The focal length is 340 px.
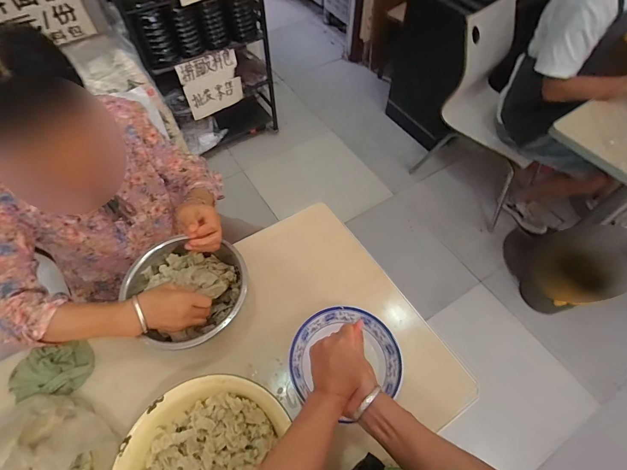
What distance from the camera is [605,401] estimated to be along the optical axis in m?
1.324

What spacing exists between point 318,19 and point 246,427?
2655 millimetres

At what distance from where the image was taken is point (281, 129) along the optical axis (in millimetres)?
2089

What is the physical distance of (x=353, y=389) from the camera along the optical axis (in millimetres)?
472

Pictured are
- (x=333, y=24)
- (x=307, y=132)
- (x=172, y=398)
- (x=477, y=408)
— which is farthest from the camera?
(x=333, y=24)

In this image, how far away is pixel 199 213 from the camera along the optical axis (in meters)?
0.659

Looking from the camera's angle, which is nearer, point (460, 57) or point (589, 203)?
point (460, 57)

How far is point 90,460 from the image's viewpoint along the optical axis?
0.561 meters

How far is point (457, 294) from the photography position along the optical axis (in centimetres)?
165.2

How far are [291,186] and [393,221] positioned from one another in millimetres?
622

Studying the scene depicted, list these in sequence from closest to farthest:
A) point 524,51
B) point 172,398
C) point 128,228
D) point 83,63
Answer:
point 172,398 < point 128,228 < point 524,51 < point 83,63

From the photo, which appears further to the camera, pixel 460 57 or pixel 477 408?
pixel 477 408

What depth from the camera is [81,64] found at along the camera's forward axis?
1289mm

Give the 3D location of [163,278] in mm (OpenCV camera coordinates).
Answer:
(-309, 90, 705)

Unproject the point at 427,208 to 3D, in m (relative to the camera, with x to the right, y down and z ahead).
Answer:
(0.605, -0.142, 1.820)

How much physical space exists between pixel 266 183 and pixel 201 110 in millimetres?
501

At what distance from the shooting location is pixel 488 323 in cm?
158.1

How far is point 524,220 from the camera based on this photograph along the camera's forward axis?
66.01 inches

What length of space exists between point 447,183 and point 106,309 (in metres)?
1.599

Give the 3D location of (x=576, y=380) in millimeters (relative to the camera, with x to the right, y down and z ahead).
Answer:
(1008, 558, 1313)

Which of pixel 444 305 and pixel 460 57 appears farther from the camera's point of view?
pixel 444 305

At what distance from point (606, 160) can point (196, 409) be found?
117.2 cm

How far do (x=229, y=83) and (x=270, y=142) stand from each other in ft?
1.527
